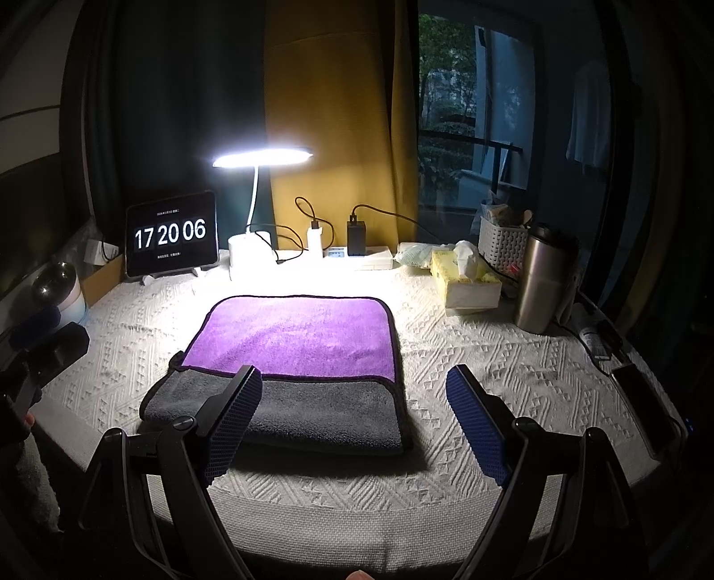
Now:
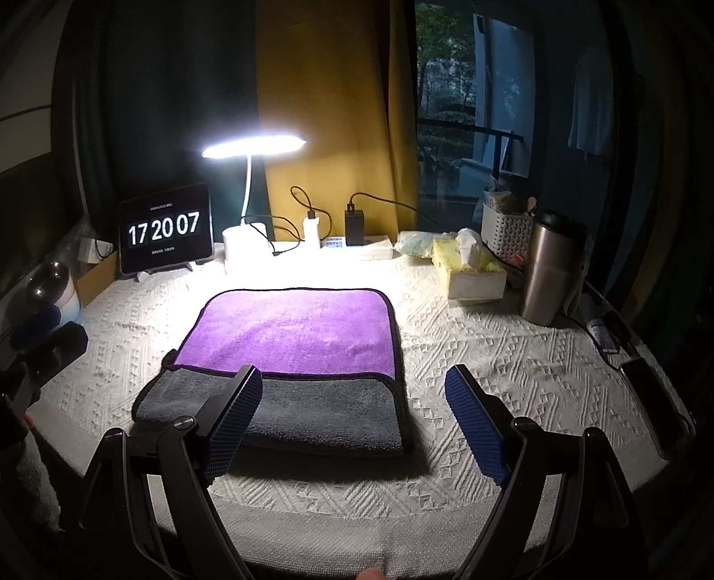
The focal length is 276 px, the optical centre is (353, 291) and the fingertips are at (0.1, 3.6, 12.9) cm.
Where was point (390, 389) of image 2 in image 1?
[390, 391]
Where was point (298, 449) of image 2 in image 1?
[302, 447]
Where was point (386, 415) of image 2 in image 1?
[386, 415]
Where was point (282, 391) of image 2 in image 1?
[288, 393]
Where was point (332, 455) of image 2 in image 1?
[335, 453]
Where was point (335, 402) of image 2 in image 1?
[338, 403]
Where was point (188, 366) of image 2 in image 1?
[196, 367]
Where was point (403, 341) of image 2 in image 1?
[402, 347]
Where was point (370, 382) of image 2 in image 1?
[371, 384]
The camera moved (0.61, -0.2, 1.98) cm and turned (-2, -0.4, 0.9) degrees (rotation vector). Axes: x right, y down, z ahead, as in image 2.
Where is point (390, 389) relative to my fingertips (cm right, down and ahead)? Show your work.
Match in image 1: (390, 391)
Lens distortion: small
With the camera's turn undone = (390, 391) rotated by (2, 0.4, -0.9) degrees = (393, 380)
Shift in y = 380 - 389 = -9 px, too small to triangulate
Estimated depth ≈ 27.0 cm
Right of the camera ≈ 3.8 cm
Down from the camera ≈ 10.1 cm
Offset = (right, down, depth) - fingertips = (3.8, 10.1, 27.0) - (0.1, 3.6, 12.9) = (3.7, 6.5, 14.1) cm
Between the fingers? no
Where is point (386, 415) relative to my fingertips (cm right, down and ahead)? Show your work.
Match in image 1: (386, 415)
Lens distortion: too large to triangulate
Estimated depth ≈ 24.1 cm
Right of the camera ≈ 3.1 cm
Down from the camera ≈ 11.7 cm
Offset = (right, down, depth) - fingertips = (3.1, 11.7, 24.1) - (0.1, 3.6, 12.9) = (3.0, 8.1, 11.2) cm
Between the fingers? no
